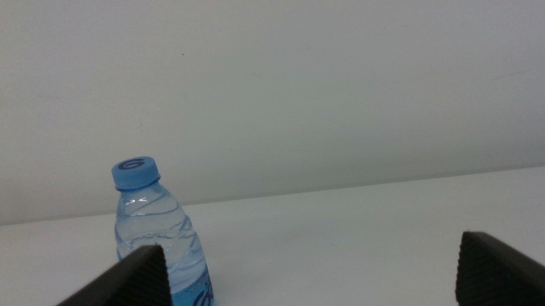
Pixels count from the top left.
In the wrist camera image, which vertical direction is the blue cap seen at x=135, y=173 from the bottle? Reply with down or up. up
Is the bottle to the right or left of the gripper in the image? left
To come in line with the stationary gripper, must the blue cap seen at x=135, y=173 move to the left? nope
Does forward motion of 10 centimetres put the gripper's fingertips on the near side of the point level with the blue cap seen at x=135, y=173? yep
